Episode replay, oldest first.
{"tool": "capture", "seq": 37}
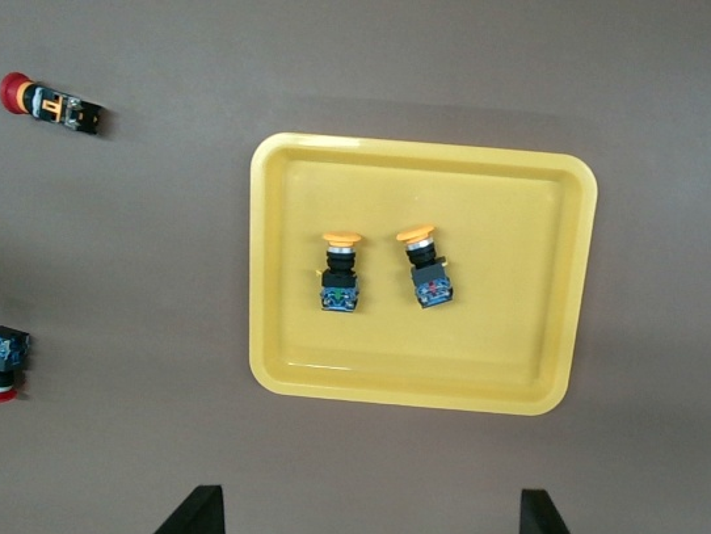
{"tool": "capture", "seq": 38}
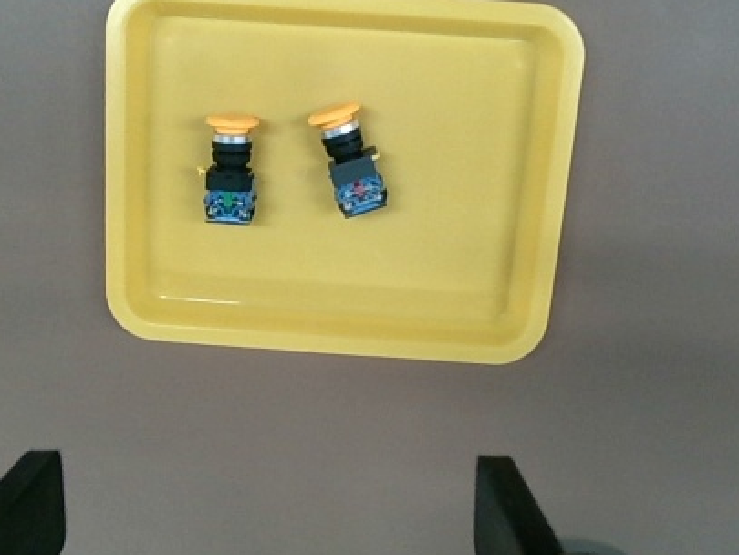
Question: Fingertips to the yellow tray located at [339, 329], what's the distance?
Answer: 15.1 inches

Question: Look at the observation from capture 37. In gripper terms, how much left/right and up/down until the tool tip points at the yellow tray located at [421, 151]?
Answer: right: 0.9 inches, up: 7.0 inches

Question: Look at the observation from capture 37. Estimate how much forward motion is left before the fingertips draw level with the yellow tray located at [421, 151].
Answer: 13.2 inches

